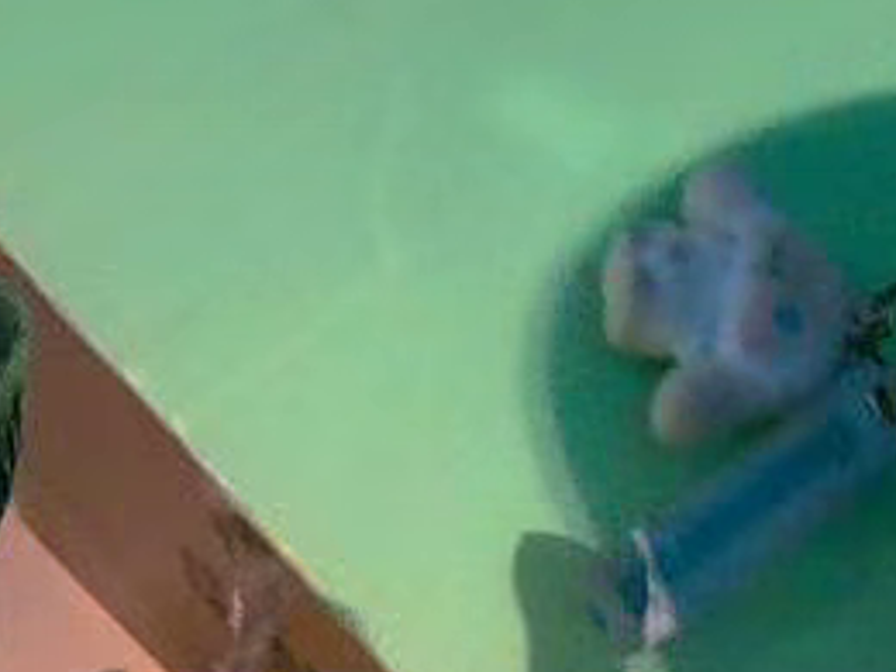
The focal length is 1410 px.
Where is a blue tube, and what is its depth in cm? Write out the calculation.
Position in the image: (770, 501)
Edges: (602, 626), (881, 413)
Apparent size = sqrt((881 - 602)**2 + (626 - 413)**2) = 351 px
True size ~ 5.5 cm
Distance = focal length * true size / apparent size = 1410 * 5.5 / 351 = 22.1 cm
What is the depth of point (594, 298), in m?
0.242
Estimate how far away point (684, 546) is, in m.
0.202
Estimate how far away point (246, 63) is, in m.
0.269
